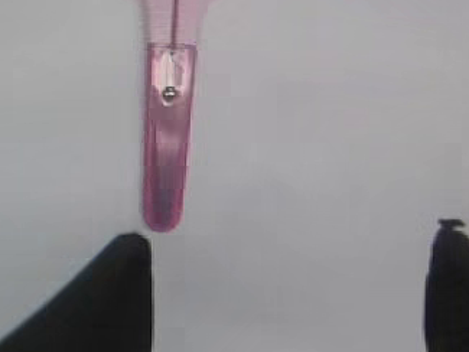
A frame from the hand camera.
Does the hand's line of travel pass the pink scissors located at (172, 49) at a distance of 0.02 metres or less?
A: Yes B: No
B
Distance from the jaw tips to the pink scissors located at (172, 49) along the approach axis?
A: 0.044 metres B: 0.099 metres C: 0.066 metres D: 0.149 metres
D
